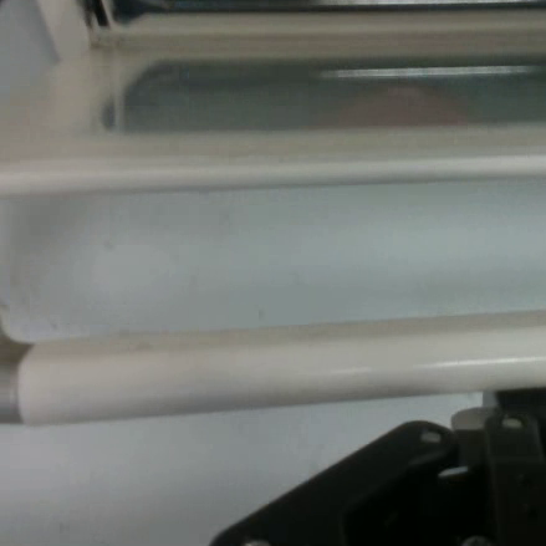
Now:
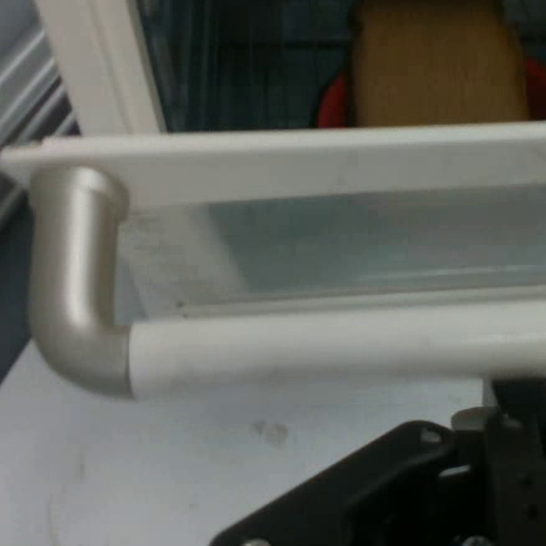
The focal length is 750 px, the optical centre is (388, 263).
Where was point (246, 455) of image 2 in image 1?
[161, 200]
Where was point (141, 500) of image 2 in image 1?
[45, 238]
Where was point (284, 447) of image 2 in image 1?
[202, 192]
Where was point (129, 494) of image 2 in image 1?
[33, 232]
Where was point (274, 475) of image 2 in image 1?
[191, 218]
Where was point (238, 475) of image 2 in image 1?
[151, 218]
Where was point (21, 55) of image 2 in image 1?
out of view
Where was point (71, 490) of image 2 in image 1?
out of view
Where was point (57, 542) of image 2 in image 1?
out of view
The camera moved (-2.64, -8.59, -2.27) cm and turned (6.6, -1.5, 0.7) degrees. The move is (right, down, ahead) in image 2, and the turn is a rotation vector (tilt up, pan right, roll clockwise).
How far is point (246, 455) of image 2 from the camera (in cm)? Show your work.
Same point in image 1: (161, 200)
Lens distortion: small
Without the rotation = (161, 200) rotated by (-6.6, 1.5, -0.7) degrees = (183, 289)
Parallax in y = 289 − 455 = -166 px
Pixels from centre = 289 − 263 = 26 px
Depth = (focal length × move down − pixels from centre × move ahead) / parallax = (750 × (-8.59) − 26 × (-2.27)) / (-166) = (-6442.5 − (-59.02)) / (-166) = -6383.48 / (-166) = 38.5 cm
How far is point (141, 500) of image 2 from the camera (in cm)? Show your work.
Same point in image 1: (45, 238)
Lens distortion: small
Without the rotation = (45, 238) rotated by (-6.6, 1.5, -0.7) degrees = (68, 328)
Parallax in y = 328 − 500 = -172 px
Pixels from centre = 328 − 263 = 65 px
Depth = (focal length × move down − pixels from centre × move ahead) / parallax = (750 × (-8.59) − 65 × (-2.27)) / (-172) = (-6442.5 − (-147.55)) / (-172) = -6294.95 / (-172) = 36.6 cm
